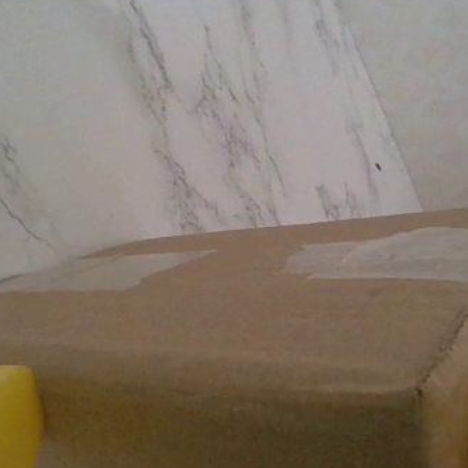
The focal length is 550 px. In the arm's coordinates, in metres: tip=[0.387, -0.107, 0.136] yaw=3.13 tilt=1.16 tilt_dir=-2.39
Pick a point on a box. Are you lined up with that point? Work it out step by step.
Box: pixel (258, 392)
Going straight down, the gripper lands at: (254, 399)
Offset right in the image ≈ -0.018 m
Offset up in the image ≈ 0.004 m
Image right, in the arm's axes = (cos(yaw), sin(yaw)) = (cos(3.13), sin(3.13)) = (-1.000, 0.012)
Image up, in the arm's axes = (-sin(yaw), cos(yaw)) = (-0.012, -1.000)
Move = offset right × image right + offset up × image up = -0.018 × (-1.000, 0.012) + 0.004 × (-0.012, -1.000) = (0.018, -0.004) m
Goal = tip + move = (0.387, -0.107) + (0.018, -0.004) = (0.405, -0.111) m
Length of the move = √(0.018² + (-0.004)²) = 0.018 m
Lined up (within 0.02 m)? 0.018 < 0.02, so yes
